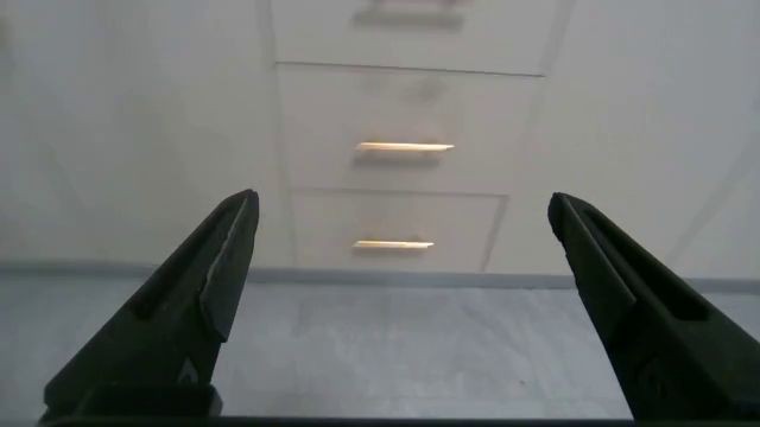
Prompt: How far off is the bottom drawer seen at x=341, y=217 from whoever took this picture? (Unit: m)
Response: 0.76

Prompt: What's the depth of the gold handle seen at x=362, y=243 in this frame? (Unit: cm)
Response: 81

